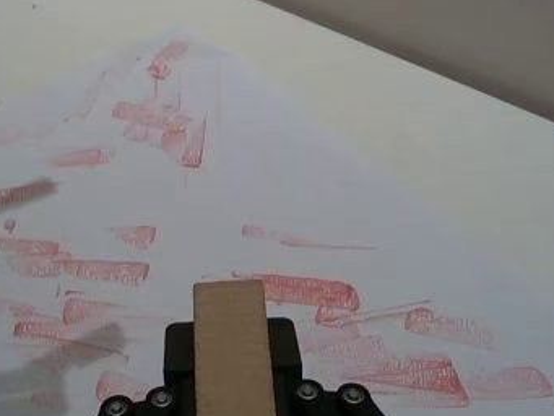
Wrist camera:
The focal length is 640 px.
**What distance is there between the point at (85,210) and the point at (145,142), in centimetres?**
5.1 cm

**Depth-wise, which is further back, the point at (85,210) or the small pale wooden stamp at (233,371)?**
the point at (85,210)

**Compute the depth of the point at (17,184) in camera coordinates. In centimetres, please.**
28.8 cm

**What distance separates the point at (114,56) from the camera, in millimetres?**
354 mm

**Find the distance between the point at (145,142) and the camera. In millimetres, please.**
313 mm

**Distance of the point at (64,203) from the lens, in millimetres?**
283 mm

